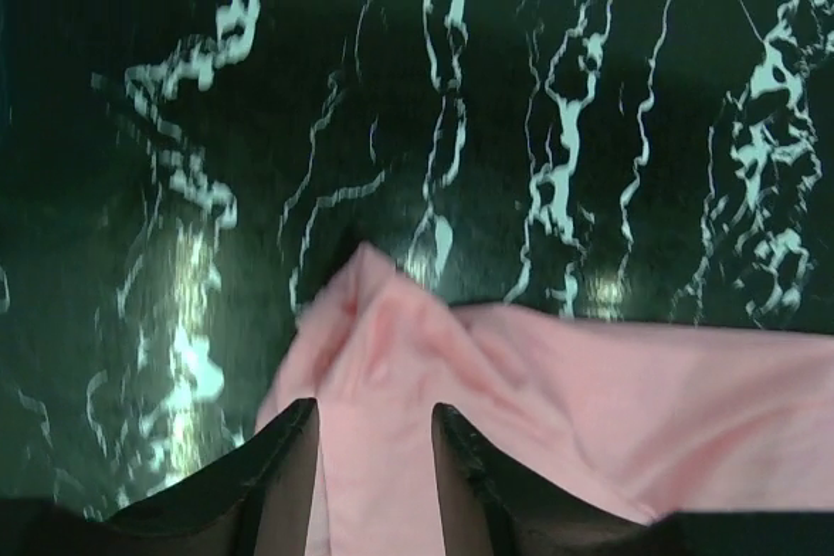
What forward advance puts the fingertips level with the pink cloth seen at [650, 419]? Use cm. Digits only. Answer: 8
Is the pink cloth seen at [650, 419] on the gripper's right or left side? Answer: right
